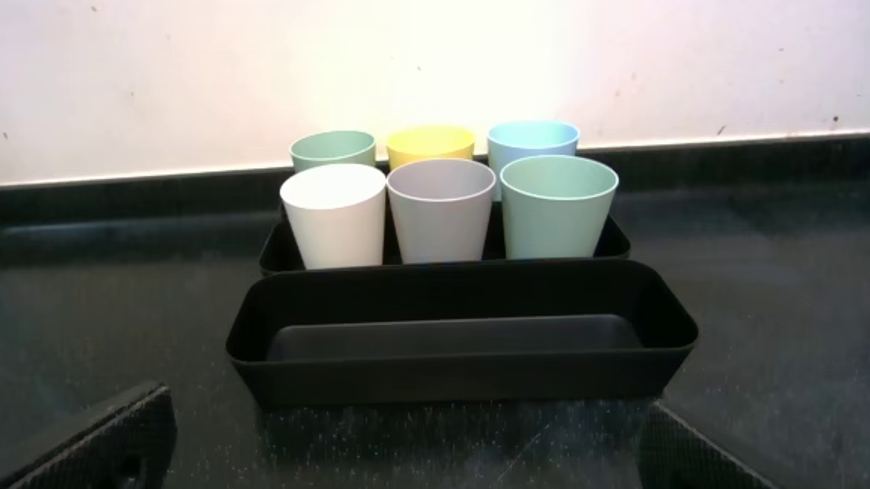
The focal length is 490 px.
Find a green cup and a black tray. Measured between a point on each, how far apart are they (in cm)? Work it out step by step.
Green cup: pixel (563, 226), depth ~ 31.3 cm
Black tray: pixel (489, 330), depth ~ 33.1 cm
Gap across the image ~ 8.1 cm
Depth gap = 33.1 - 31.3 = 1.8 cm
Straight-line distance = sqrt(gap across the image**2 + depth gap**2) = sqrt(8.1**2 + 1.8**2) = 8.3 cm
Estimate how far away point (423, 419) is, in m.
0.278
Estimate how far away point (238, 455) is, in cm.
26.7
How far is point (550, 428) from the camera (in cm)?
26.6
